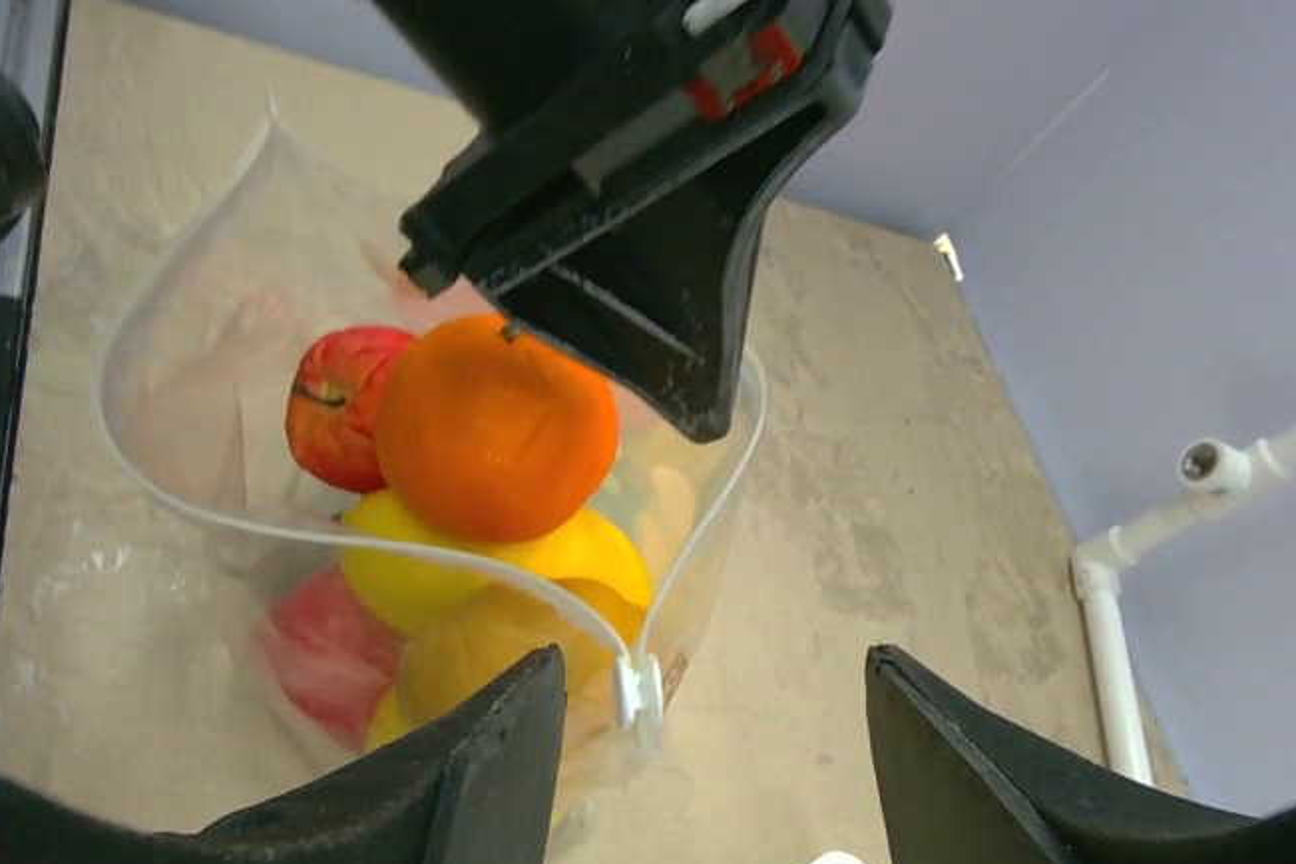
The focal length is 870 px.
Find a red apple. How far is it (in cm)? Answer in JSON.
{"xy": [335, 411], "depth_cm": 30.2}
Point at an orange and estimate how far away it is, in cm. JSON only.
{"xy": [488, 429], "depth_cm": 25.1}
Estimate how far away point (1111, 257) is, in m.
0.755
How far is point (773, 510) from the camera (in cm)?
56.2
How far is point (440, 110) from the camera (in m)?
0.585
